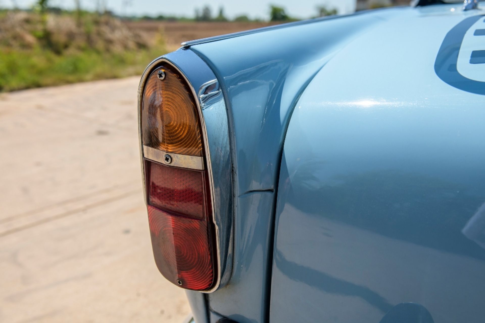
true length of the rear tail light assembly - 24.5 centimeters
